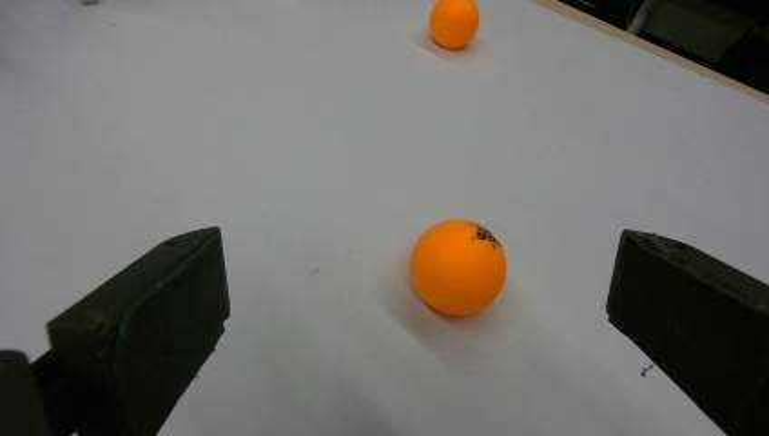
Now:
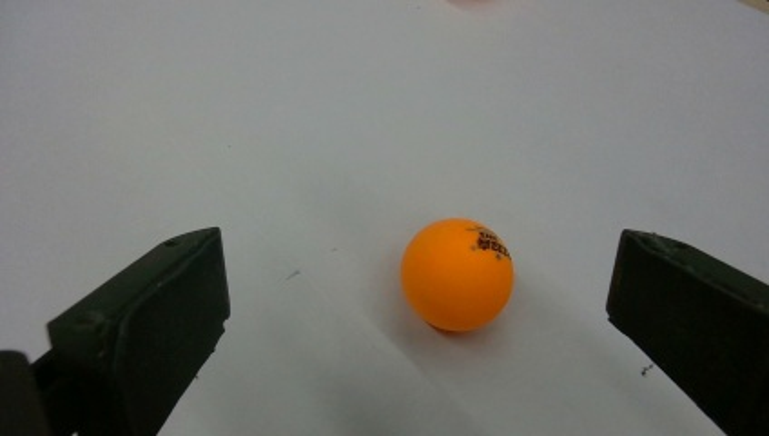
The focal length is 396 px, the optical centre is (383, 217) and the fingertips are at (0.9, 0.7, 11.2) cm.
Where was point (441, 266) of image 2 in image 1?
[446, 254]
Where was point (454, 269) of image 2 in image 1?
[457, 256]
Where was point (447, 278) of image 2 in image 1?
[451, 264]
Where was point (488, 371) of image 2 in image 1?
[486, 352]
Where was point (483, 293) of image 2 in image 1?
[481, 276]
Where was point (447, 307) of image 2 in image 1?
[451, 289]
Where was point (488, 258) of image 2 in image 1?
[485, 247]
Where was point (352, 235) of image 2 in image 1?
[363, 239]
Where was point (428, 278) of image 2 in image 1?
[434, 266]
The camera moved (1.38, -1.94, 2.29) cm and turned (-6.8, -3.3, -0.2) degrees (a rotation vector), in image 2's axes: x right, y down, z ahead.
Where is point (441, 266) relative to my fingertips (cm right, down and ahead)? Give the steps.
In image 1: (446, 254)
Lens distortion: small
With the camera's turn undone = (446, 254) rotated by (6.8, 3.3, 0.2) degrees = (469, 207)
Parallax in y = 207 − 266 = -59 px
Pixels from centre = 207 − 217 = -10 px
Depth = (focal length × move down − pixels from centre × move ahead) ÷ parallax = (396 × (-1.94) − (-10) × 2.29) ÷ (-59) = (-768.24 − (-22.9)) ÷ (-59) = -745.34 ÷ (-59) = 12.6 cm
Right of the camera = (x − centre x) × depth ÷ focal length = (441 − 383) × 12.6 ÷ 396 = 1.8 cm
Down from the camera = (y − centre y) × depth ÷ focal length = (266 − 217) × 12.6 ÷ 396 = 1.6 cm
From the fingertips = (right, down, depth) − fingertips = (1.8, 1.6, 12.6) − (0.9, 0.7, 11.2) = (0.9, 0.9, 1.4) cm
Between the fingers? maybe
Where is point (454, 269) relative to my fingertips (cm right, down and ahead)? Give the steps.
In image 1: (457, 256)
Lens distortion: small
With the camera's turn undone = (457, 256) rotated by (6.8, 3.3, 0.2) degrees = (480, 209)
Parallax in y = 209 − 269 = -60 px
Pixels from centre = 209 − 217 = -8 px
Depth = (focal length × move down − pixels from centre × move ahead) ÷ parallax = (396 × (-1.94) − (-8) × 2.29) ÷ (-60) = (-768.24 − (-18.32)) ÷ (-60) = -749.92 ÷ (-60) = 12.5 cm
Right of the camera = (x − centre x) × depth ÷ focal length = (454 − 383) × 12.5 ÷ 396 = 2.2 cm
Down from the camera = (y − centre y) × depth ÷ focal length = (269 − 217) × 12.5 ÷ 396 = 1.6 cm
From the fingertips = (right, down, depth) − fingertips = (2.2, 1.6, 12.5) − (0.9, 0.7, 11.2) = (1.3, 0.9, 1.3) cm
Between the fingers? maybe
